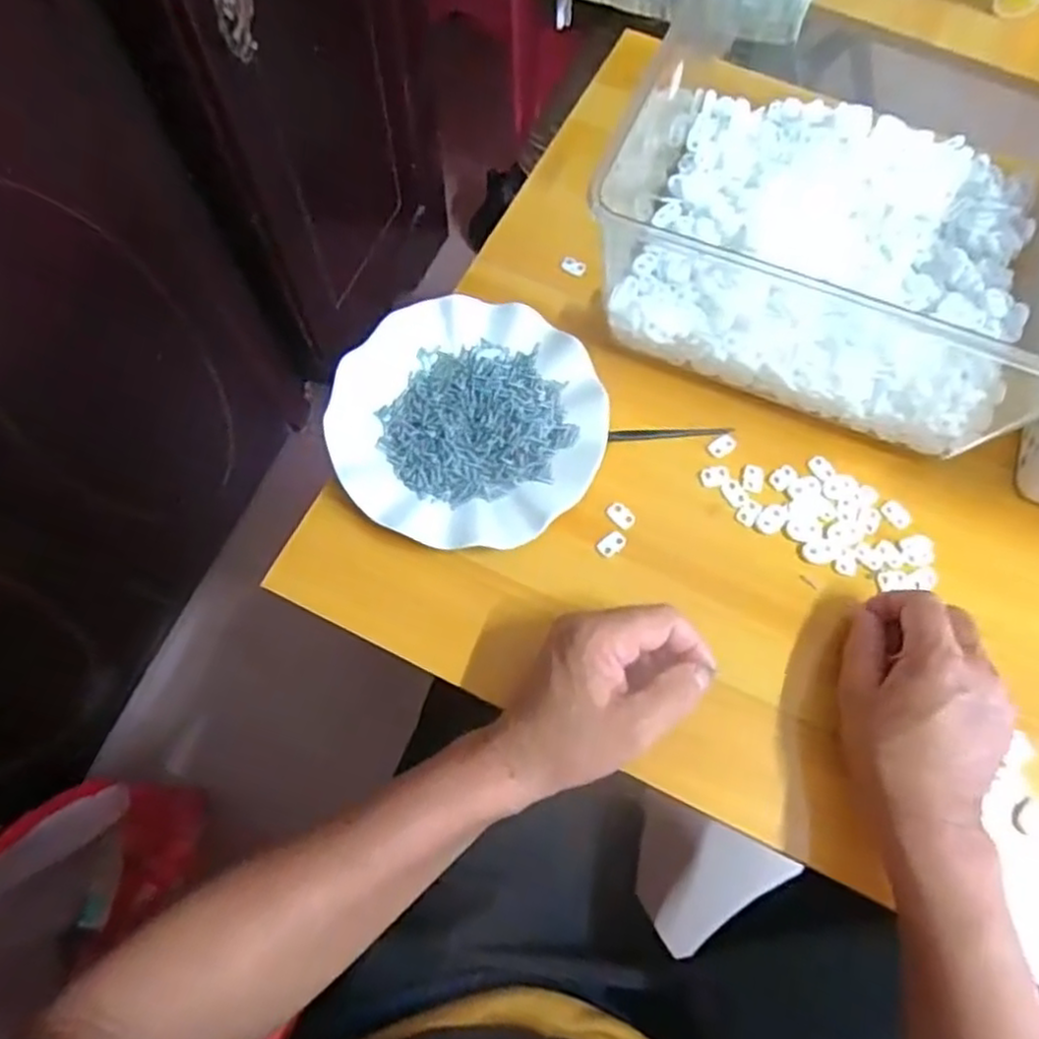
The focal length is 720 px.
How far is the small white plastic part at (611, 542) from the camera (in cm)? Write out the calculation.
Endpoints: (599, 554), (624, 534)
Real size ≈ 2.1 cm
Size in the image = √((624 − 599)² + (554 − 534)²) = 32 px
Depth = focal length × real size / size in the image = 720 × 2.1 / 32 = 47.2 cm
